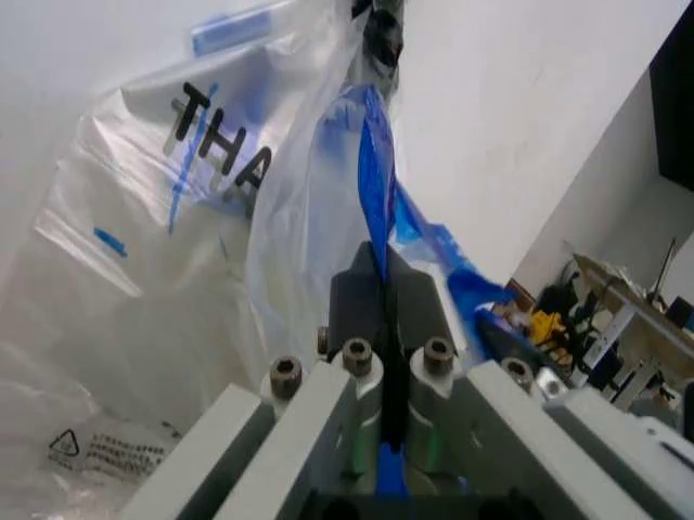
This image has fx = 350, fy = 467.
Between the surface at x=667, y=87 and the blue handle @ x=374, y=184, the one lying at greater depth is the surface at x=667, y=87.
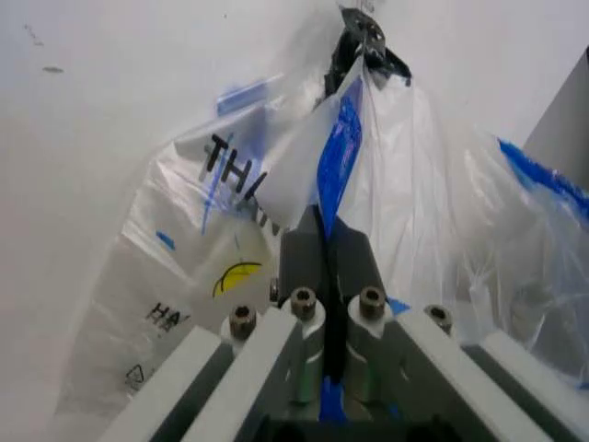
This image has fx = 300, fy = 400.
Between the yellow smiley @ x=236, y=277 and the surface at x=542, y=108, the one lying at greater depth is the surface at x=542, y=108.
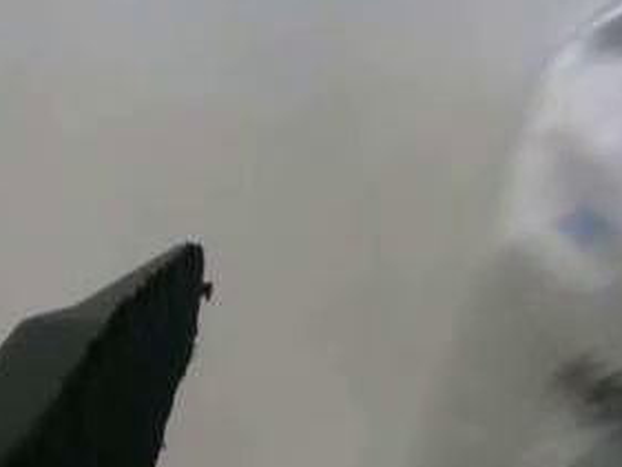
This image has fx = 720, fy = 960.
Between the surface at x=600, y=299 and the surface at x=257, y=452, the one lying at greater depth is the surface at x=257, y=452.
